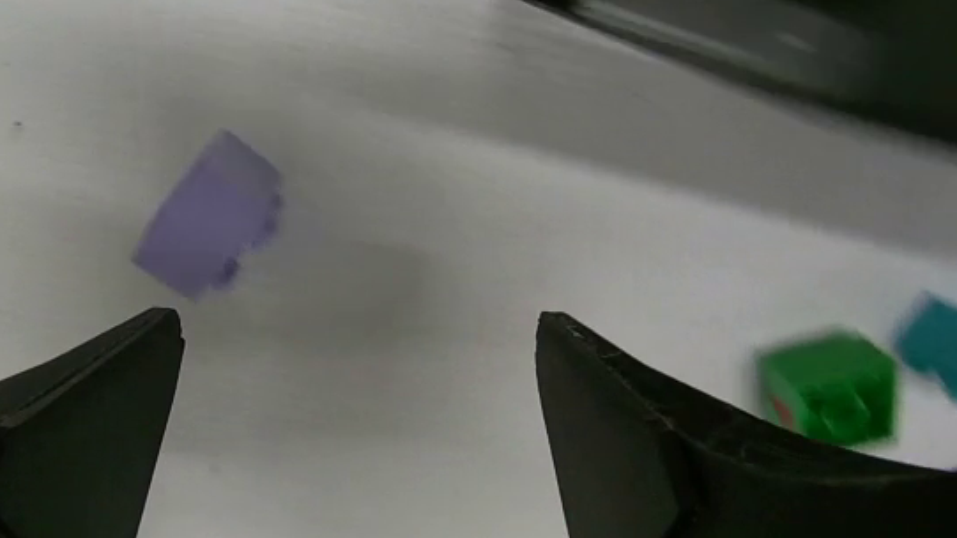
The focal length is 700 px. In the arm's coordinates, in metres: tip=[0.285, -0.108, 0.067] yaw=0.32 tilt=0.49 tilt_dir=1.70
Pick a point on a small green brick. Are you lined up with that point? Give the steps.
Small green brick: at (826, 383)
Spot straight below the gripper: (342, 234)
Error right in the picture ≈ 0.147 m
Error up in the picture ≈ -0.048 m
Picture right, in the arm's axes = (cos(yaw), sin(yaw)) = (cos(0.32), sin(0.32)) = (0.949, 0.315)
Picture up, in the arm's axes = (-sin(yaw), cos(yaw)) = (-0.315, 0.949)
Move = error right * picture right + error up * picture up = 0.147 * (0.949, 0.315) + (-0.048) * (-0.315, 0.949) = (0.155, 0.001) m
Goal = tip + move = (0.285, -0.108) + (0.155, 0.001) = (0.440, -0.107) m
Distance to move = sqrt(0.155^2 + 0.001^2) = 0.155 m
Lined up (within 0.02 m)? 0.155 >= 0.02, so no
